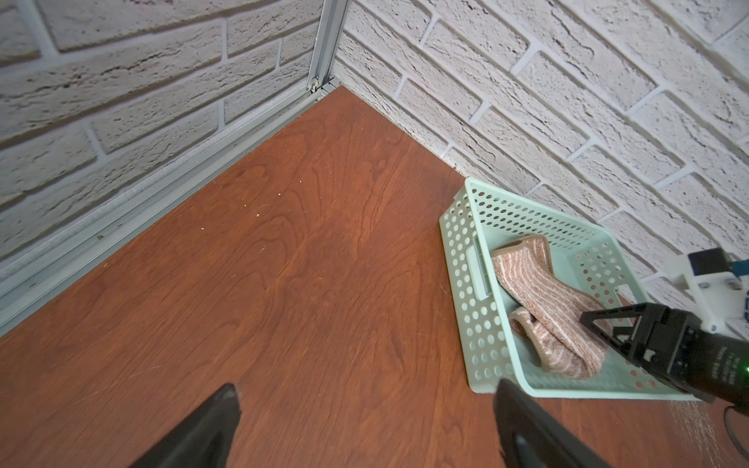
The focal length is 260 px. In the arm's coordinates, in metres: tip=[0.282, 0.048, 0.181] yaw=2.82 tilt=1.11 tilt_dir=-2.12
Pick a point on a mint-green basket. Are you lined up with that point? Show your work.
Mint-green basket: pixel (466, 284)
Spot straight below the gripper: (290, 411)
Offset right in the image ≈ 0.192 m
Offset up in the image ≈ 0.128 m
Image right, in the arm's axes = (cos(yaw), sin(yaw)) = (cos(2.82), sin(2.82)) = (-0.949, 0.316)
Image up, in the arm's axes = (-sin(yaw), cos(yaw)) = (-0.316, -0.949)
Move = offset right × image right + offset up × image up = 0.192 × (-0.949, 0.316) + 0.128 × (-0.316, -0.949) = (-0.223, -0.061) m
Target = tip + move = (0.282, 0.048) + (-0.223, -0.061) = (0.059, -0.013) m
Distance to move = √((-0.223)² + (-0.061)²) = 0.231 m
Lined up (within 0.02 m)? 0.231 ≥ 0.02, so no
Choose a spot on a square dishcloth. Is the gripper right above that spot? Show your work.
Square dishcloth: pixel (543, 308)
Spot straight below the gripper: (290, 411)
Offset right in the image ≈ 0.319 m
Offset up in the image ≈ 0.115 m
Image right, in the arm's axes = (cos(yaw), sin(yaw)) = (cos(2.82), sin(2.82)) = (-0.949, 0.316)
Image up, in the arm's axes = (-sin(yaw), cos(yaw)) = (-0.316, -0.949)
Move = offset right × image right + offset up × image up = 0.319 × (-0.949, 0.316) + 0.115 × (-0.316, -0.949) = (-0.339, -0.008) m
Target = tip + move = (0.282, 0.048) + (-0.339, -0.008) = (-0.057, 0.040) m
Distance to move = √((-0.339)² + (-0.008)²) = 0.339 m
Lined up (within 0.02 m)? 0.339 ≥ 0.02, so no
